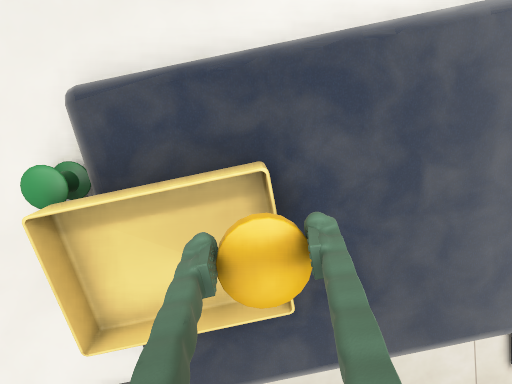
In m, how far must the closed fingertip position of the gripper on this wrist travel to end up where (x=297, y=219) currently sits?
0.112

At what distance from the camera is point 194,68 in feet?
0.810

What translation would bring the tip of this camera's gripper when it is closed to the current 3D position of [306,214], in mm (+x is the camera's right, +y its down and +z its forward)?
(46, -9, 105)

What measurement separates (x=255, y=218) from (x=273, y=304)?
0.053 meters

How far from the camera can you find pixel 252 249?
0.154m

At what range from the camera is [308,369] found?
304 millimetres

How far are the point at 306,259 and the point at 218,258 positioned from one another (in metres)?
0.050

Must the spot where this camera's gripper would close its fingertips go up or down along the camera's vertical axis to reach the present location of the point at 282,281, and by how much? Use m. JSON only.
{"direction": "down", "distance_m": 0.020}

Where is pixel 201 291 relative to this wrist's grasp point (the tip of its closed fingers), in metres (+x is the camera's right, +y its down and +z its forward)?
(-0.030, 0.017, -0.036)

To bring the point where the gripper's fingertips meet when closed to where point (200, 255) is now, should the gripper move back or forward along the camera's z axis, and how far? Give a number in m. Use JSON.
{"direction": "back", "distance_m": 0.024}

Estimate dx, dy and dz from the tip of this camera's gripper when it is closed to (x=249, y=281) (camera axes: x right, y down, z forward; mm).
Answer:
(-7, 19, -13)

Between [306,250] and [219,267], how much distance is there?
5.0 cm

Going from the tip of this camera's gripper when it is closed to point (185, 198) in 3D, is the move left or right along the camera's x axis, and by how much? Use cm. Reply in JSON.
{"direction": "left", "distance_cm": 6.8}

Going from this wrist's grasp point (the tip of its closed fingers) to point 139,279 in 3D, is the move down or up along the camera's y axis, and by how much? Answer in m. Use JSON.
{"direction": "down", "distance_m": 0.055}

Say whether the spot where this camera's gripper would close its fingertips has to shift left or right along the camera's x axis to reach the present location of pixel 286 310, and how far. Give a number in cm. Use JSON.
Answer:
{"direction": "right", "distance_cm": 2.5}

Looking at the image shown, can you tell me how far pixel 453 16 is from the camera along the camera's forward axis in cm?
24.6

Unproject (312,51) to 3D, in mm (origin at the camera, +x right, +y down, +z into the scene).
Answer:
(50, -123, 246)

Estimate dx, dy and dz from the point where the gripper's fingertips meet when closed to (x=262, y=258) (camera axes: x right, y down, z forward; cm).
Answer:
(0.0, 0.6, -1.6)

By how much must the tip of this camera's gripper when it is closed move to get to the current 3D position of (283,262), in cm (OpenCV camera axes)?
(1.2, 0.8, -1.4)

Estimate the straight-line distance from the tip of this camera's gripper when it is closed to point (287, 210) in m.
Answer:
0.108
